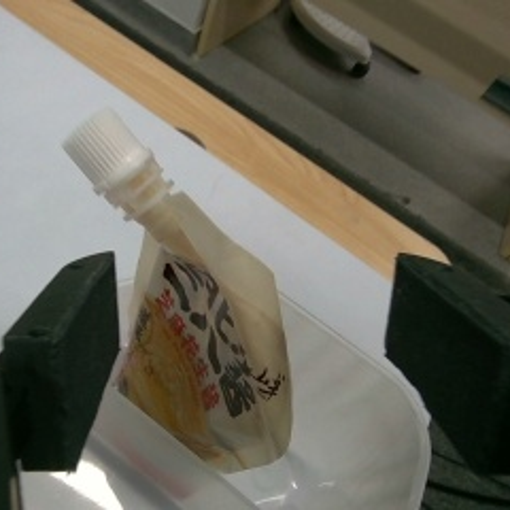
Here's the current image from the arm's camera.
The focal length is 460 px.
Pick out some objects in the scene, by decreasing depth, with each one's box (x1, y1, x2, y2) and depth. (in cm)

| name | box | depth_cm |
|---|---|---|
| white plastic container | [23, 298, 429, 510] | 20.4 |
| spouted food pouch | [64, 110, 291, 472] | 12.8 |

